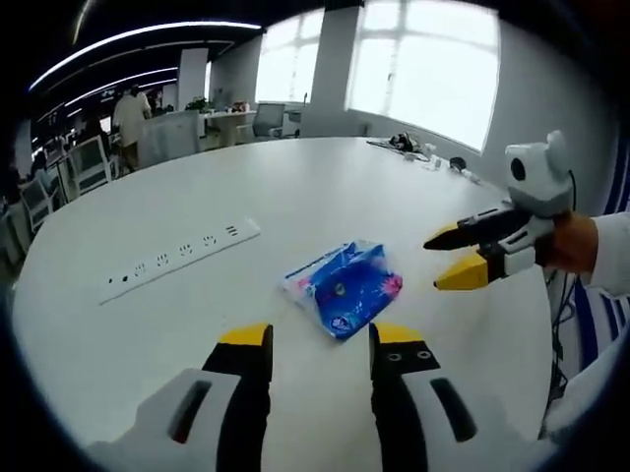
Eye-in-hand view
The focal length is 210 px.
The surface at (299, 78) and the surface at (226, 343) differ in depth, and the closer of them is the surface at (226, 343).
In camera coordinates, the surface at (323, 66) has a depth of two hundred nineteen centimetres.
The depth of the surface at (276, 376) is sixteen centimetres.
Between the surface at (300, 121) and the surface at (417, 176), the greater distance from the camera belongs to the surface at (300, 121).
